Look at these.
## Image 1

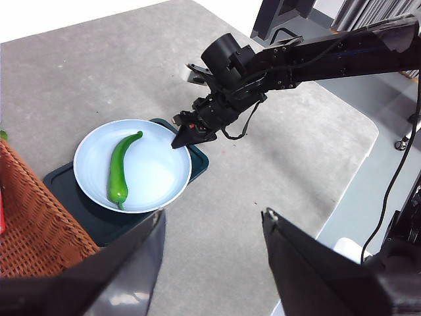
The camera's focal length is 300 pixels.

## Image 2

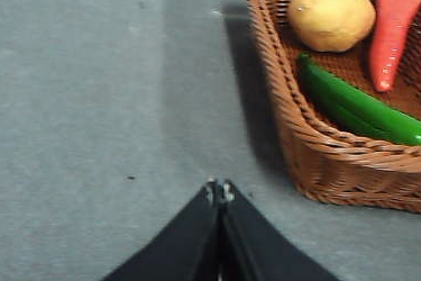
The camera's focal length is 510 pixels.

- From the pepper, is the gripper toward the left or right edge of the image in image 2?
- left
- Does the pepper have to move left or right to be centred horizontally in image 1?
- right
